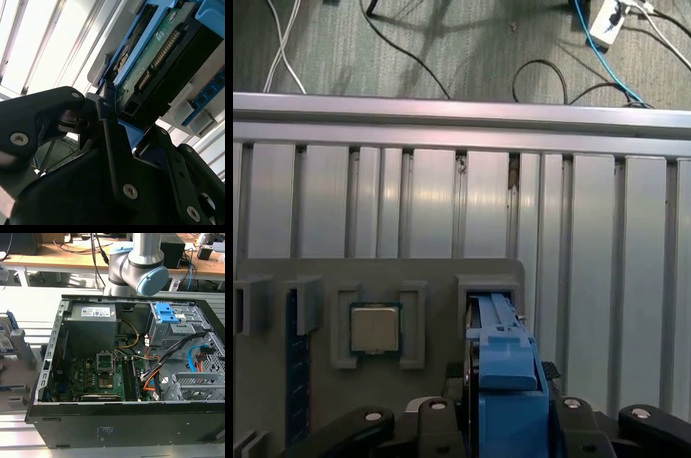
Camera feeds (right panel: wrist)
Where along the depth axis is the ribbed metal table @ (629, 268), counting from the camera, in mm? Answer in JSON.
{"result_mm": 280}
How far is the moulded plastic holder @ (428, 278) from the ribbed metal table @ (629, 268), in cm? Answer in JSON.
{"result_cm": 15.0}
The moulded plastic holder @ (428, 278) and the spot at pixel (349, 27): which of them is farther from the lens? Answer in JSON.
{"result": "spot at pixel (349, 27)"}
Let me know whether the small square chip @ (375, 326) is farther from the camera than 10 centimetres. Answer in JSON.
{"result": true}
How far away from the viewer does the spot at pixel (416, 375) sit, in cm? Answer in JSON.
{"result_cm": 26.7}
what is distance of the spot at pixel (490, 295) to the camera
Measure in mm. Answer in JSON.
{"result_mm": 234}
